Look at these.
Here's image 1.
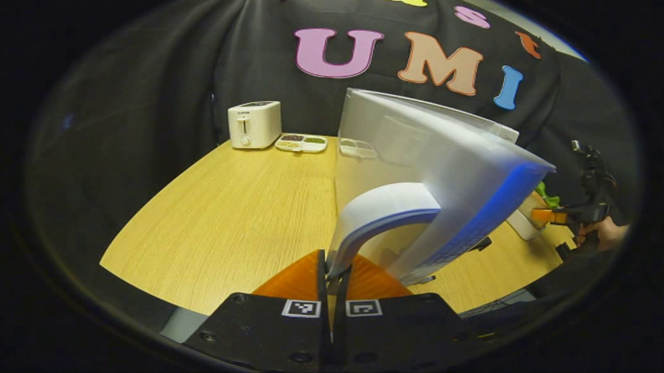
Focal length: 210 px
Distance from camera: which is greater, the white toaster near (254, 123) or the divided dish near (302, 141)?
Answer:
divided dish
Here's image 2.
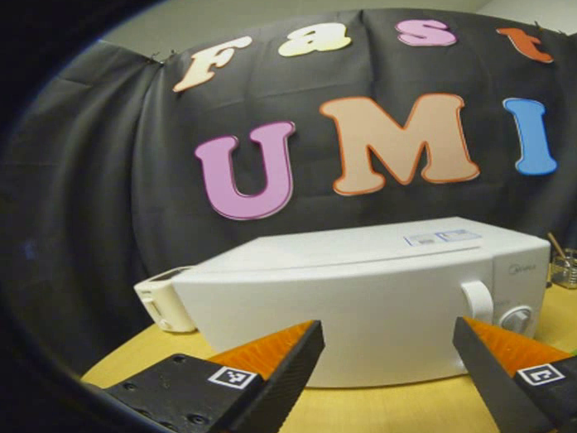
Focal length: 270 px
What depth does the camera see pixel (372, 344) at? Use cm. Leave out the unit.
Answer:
21.8
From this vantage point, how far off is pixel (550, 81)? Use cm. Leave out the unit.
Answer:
37.8
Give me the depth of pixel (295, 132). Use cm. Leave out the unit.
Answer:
60.8
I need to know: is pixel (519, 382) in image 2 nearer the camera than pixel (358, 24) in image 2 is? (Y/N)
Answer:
Y
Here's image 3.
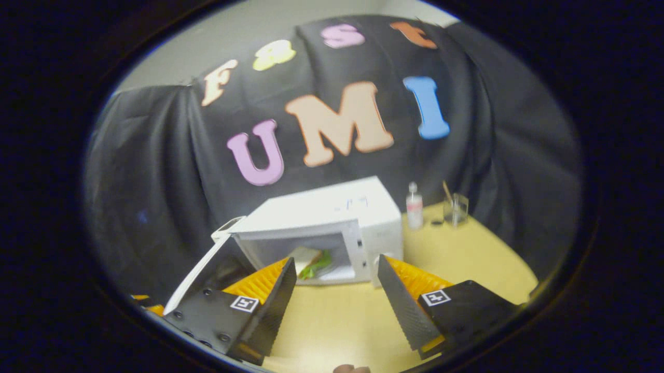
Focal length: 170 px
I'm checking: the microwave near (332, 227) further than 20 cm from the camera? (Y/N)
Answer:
Y
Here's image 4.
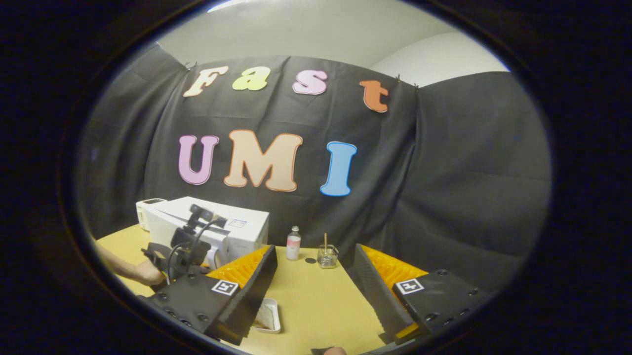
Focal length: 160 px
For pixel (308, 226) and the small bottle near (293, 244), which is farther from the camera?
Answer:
pixel (308, 226)
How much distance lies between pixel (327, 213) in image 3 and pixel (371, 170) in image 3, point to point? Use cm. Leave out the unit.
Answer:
37.1
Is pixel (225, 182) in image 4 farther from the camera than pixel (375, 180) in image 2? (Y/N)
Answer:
Y
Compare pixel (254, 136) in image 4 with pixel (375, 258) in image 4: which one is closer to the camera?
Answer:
pixel (375, 258) in image 4
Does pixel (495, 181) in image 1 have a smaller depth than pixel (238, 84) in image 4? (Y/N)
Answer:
Y
